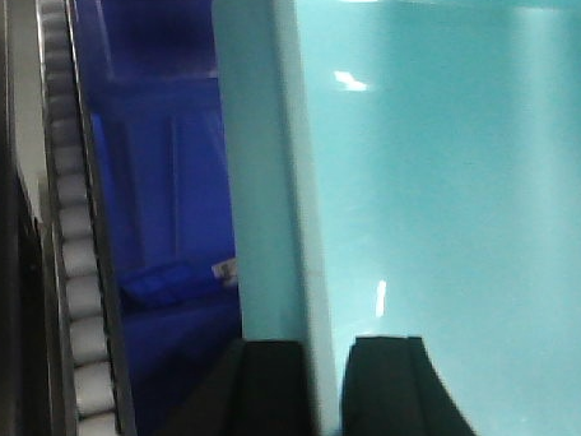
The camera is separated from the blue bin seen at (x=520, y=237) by 231 mm.
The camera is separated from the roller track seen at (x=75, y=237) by 495 mm.
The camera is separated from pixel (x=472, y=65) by 240 mm.
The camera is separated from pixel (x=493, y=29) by 247 mm.
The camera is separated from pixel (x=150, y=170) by 538 mm.
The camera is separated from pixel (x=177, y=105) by 419 mm.
